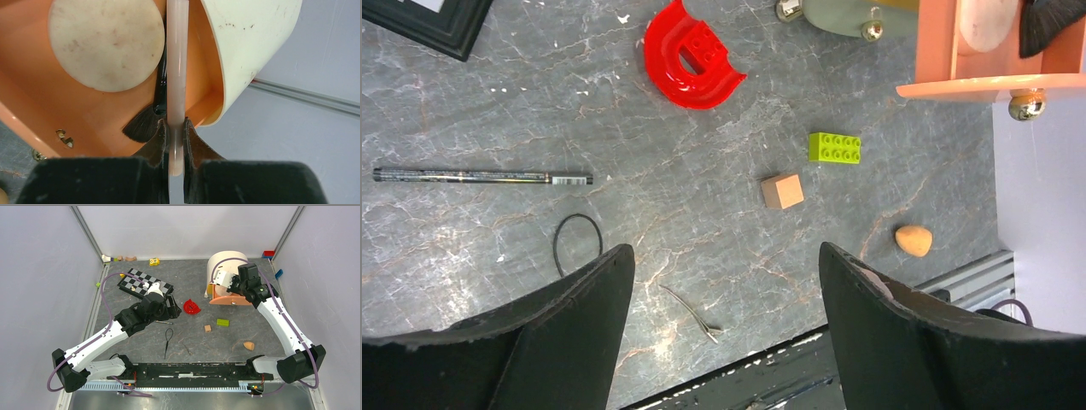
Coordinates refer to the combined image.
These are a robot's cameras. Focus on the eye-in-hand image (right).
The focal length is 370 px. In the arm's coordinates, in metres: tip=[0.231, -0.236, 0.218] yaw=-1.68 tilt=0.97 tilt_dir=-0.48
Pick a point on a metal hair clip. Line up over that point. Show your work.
Metal hair clip: at (690, 313)
Going straight down, the gripper lands at: (618, 226)
Error right in the picture: about 0.071 m
Error up in the picture: about -0.090 m
Picture right, in the arm's axes = (cos(yaw), sin(yaw)) = (cos(-1.68), sin(-1.68)) = (-0.109, -0.994)
Picture up, in the arm's axes = (-sin(yaw), cos(yaw)) = (0.994, -0.109)
Move = error right * picture right + error up * picture up = 0.071 * (-0.109, -0.994) + (-0.090) * (0.994, -0.109) = (-0.097, -0.061) m
New position = tip + move = (0.231, -0.236) + (-0.097, -0.061) = (0.134, -0.297) m
Length of the move = sqrt((-0.097)^2 + (-0.061)^2) = 0.115 m
Lined up before the move (within 0.02 m)? 0.115 >= 0.02, so no
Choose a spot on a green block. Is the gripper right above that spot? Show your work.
Green block: at (834, 147)
Going straight down, the gripper lands at: (618, 226)
Error right in the picture: about 0.238 m
Error up in the picture: about 0.083 m
Picture right, in the arm's axes = (cos(yaw), sin(yaw)) = (cos(-1.68), sin(-1.68)) = (-0.109, -0.994)
Picture up, in the arm's axes = (-sin(yaw), cos(yaw)) = (0.994, -0.109)
Move = error right * picture right + error up * picture up = 0.238 * (-0.109, -0.994) + 0.083 * (0.994, -0.109) = (0.057, -0.246) m
New position = tip + move = (0.231, -0.236) + (0.057, -0.246) = (0.288, -0.482) m
Length of the move = sqrt(0.057^2 + (-0.246)^2) = 0.253 m
Lined up (within 0.02 m)? 0.253 >= 0.02, so no
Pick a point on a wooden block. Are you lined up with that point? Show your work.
Wooden block: at (782, 191)
Going straight down, the gripper lands at: (618, 226)
Error right in the picture: about 0.158 m
Error up in the picture: about 0.032 m
Picture right, in the arm's axes = (cos(yaw), sin(yaw)) = (cos(-1.68), sin(-1.68)) = (-0.109, -0.994)
Picture up, in the arm's axes = (-sin(yaw), cos(yaw)) = (0.994, -0.109)
Move = error right * picture right + error up * picture up = 0.158 * (-0.109, -0.994) + 0.032 * (0.994, -0.109) = (0.015, -0.161) m
New position = tip + move = (0.231, -0.236) + (0.015, -0.161) = (0.246, -0.397) m
Length of the move = sqrt(0.015^2 + (-0.161)^2) = 0.162 m
Lined up (within 0.02 m)? 0.162 >= 0.02, so no
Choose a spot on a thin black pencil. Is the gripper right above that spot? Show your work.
Thin black pencil: at (481, 176)
Going straight down, the gripper lands at: (618, 226)
Error right in the picture: about -0.103 m
Error up in the picture: about 0.041 m
Picture right, in the arm's axes = (cos(yaw), sin(yaw)) = (cos(-1.68), sin(-1.68)) = (-0.109, -0.994)
Picture up, in the arm's axes = (-sin(yaw), cos(yaw)) = (0.994, -0.109)
Move = error right * picture right + error up * picture up = -0.103 * (-0.109, -0.994) + 0.041 * (0.994, -0.109) = (0.052, 0.098) m
New position = tip + move = (0.231, -0.236) + (0.052, 0.098) = (0.283, -0.138) m
Length of the move = sqrt(0.052^2 + 0.098^2) = 0.111 m
Lined up (within 0.02 m)? 0.111 >= 0.02, so no
